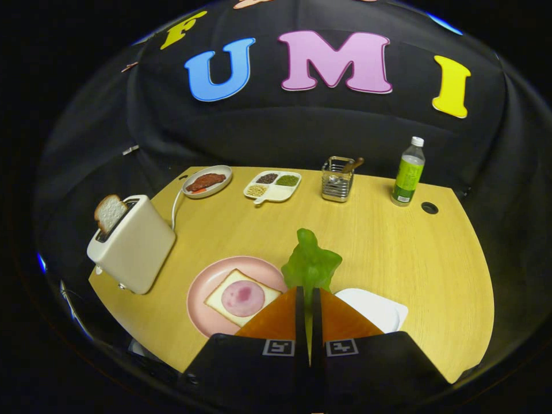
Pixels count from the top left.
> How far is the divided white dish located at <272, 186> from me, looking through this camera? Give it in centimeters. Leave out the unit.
57.1
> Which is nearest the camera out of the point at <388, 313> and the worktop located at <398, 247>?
point at <388, 313>
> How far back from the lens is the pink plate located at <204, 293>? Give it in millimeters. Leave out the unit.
301
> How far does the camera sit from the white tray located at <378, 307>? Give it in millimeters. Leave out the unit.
230
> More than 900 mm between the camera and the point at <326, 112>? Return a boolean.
false
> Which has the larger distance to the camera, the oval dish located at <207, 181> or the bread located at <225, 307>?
oval dish
